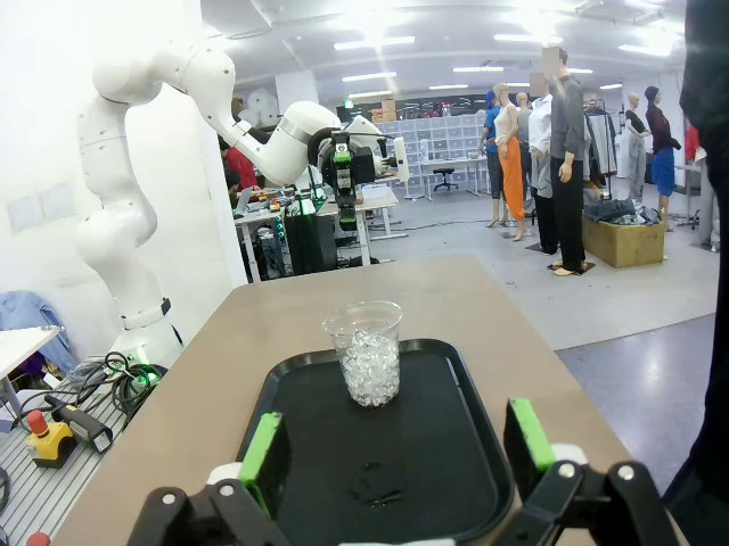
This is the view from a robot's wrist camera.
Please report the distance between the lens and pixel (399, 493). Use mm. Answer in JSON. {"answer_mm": 323}
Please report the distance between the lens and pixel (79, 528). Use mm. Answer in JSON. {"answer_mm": 300}
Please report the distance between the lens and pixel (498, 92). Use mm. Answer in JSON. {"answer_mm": 3988}
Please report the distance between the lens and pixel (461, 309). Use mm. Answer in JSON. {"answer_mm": 661}
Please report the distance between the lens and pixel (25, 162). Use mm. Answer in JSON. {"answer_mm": 1711}
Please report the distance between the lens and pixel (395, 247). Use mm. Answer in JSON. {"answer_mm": 4582}
